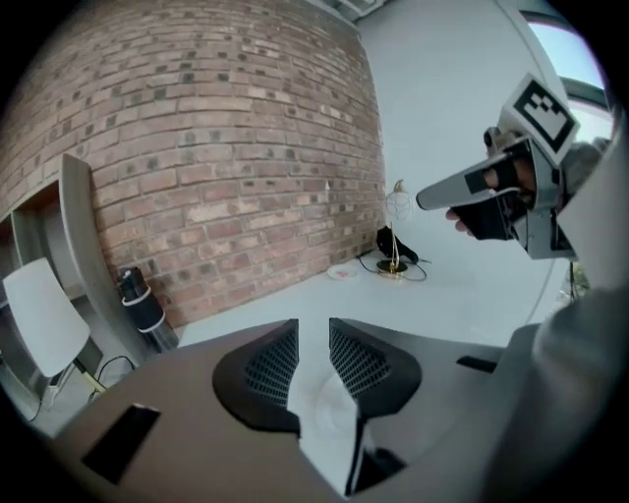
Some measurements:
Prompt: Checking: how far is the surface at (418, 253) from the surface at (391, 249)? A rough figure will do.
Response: Going straight from the surface at (418, 253) to the surface at (391, 249) covers 29 cm.

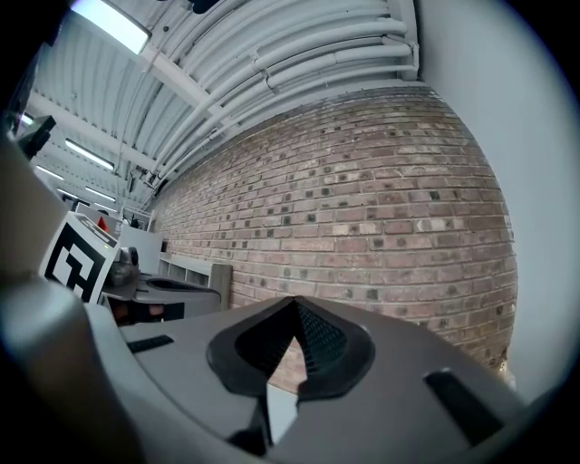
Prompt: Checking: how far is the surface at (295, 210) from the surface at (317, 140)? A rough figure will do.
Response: Going straight from the surface at (295, 210) to the surface at (317, 140) covers 44 cm.

